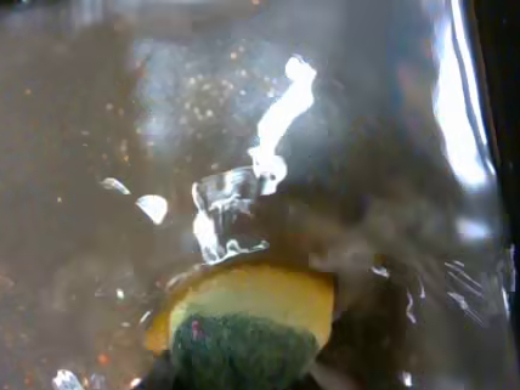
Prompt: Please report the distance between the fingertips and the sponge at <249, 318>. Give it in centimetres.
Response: Estimated at 2.2 cm.

